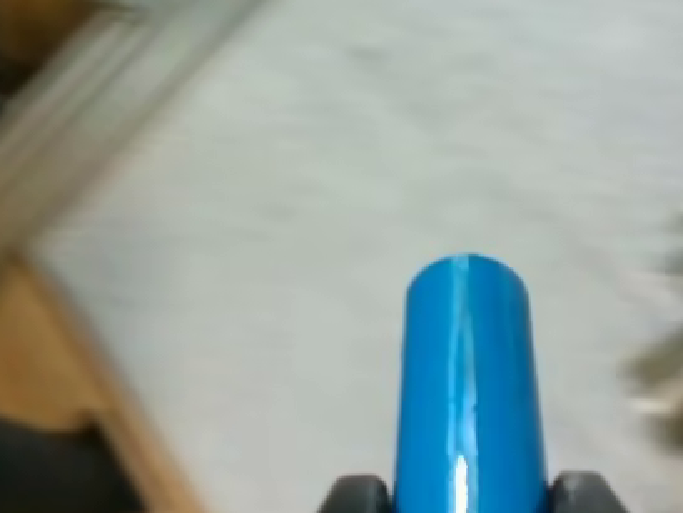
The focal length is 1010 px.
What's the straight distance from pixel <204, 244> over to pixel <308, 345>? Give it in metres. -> 0.090 m.
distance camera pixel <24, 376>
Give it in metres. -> 0.544 m.
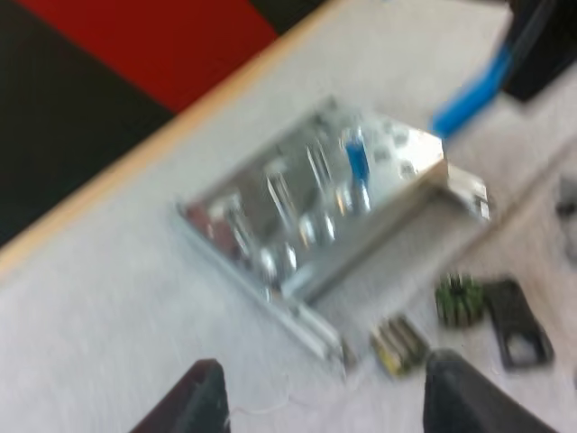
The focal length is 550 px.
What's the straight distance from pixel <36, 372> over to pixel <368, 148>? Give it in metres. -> 0.422 m.
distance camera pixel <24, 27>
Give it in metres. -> 0.912 m.
